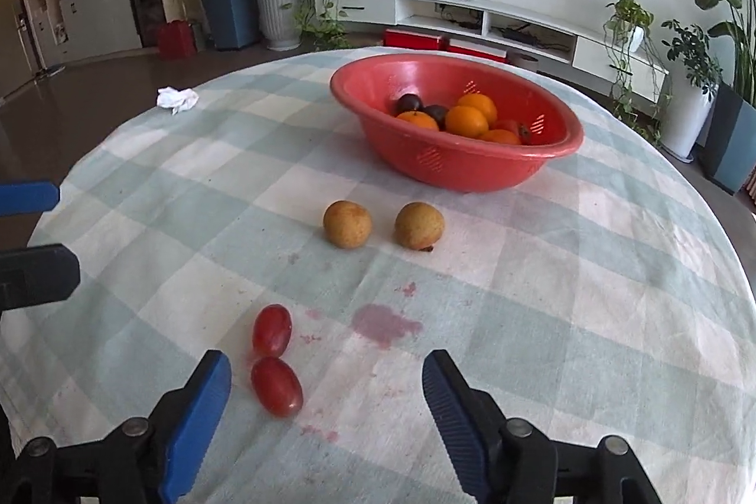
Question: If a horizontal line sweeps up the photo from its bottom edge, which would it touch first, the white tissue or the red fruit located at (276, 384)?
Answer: The red fruit

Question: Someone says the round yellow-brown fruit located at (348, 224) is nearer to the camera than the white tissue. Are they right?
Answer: Yes

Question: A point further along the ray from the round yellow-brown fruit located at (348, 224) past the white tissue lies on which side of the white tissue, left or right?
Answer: Left

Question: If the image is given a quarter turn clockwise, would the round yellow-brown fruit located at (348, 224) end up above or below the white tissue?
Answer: Below

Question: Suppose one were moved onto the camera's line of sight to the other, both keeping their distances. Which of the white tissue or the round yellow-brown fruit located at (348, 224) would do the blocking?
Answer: The round yellow-brown fruit

